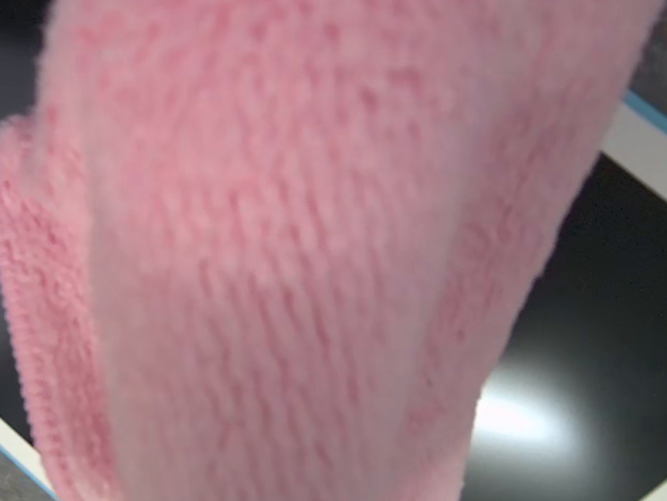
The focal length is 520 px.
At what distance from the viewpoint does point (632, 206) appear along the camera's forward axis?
0.122m

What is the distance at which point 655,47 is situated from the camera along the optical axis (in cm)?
11.7

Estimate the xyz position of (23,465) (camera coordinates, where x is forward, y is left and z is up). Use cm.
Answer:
(16.3, 10.7, -6.9)

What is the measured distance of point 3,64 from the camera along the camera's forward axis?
0.424 feet

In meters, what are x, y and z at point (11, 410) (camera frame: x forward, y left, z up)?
(0.158, 0.108, -0.050)

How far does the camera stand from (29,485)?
16.6cm

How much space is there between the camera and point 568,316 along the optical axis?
0.422 ft

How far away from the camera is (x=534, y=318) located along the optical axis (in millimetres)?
129

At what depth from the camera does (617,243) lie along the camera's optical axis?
12.4cm

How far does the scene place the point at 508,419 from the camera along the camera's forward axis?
137 mm

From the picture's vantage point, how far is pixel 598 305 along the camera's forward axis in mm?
127

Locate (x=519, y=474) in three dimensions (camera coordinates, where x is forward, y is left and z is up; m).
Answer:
(0.140, -0.045, -0.053)
